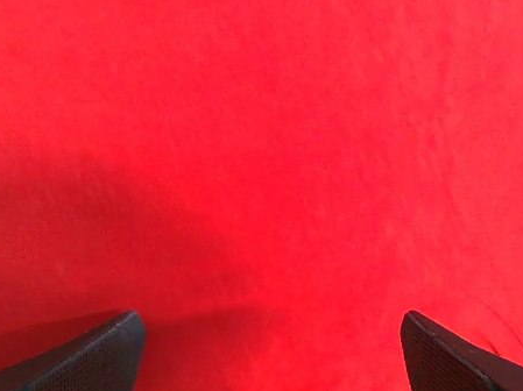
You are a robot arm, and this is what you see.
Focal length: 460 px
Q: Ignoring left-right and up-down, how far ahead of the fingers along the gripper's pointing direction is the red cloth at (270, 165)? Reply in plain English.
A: Along where the gripper points, the separation between its tips and the red cloth at (270, 165) is 0.059 meters.
